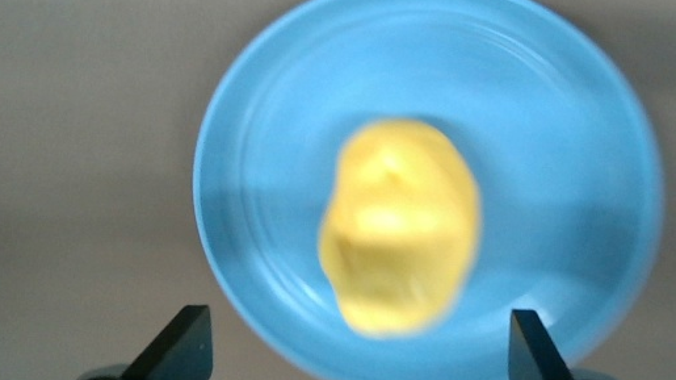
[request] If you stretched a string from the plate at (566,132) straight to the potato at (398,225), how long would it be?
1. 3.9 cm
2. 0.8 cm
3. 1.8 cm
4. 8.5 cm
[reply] 4.
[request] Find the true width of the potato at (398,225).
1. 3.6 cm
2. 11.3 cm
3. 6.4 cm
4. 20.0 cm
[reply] 3.
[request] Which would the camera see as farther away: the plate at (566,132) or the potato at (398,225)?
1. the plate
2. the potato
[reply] 1.
